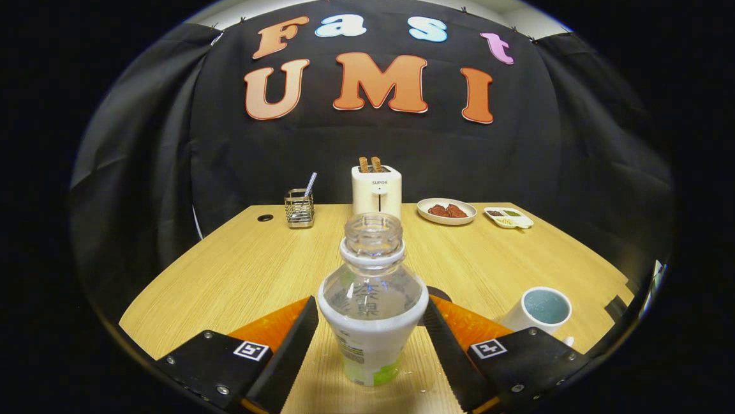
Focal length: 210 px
Taking depth into account, what's the distance between the plate located at <446, 211> and point <453, 206> in inches? Tell me briefly. (Use "unknown" if it's out of view.) -> Just about 2.3 inches.
Is a toaster visible? (Y/N) -> Y
The wooden table located at <245, 276> or point <364, 275>: which one is farther away from the camera? Tell me briefly. (Use "unknown" if it's out of view.) -> The wooden table located at <245, 276>, by depth.
So how far away from us is point <270, 84> in this picture in inches? Tell me briefly. -> Estimated at 24.8 inches.
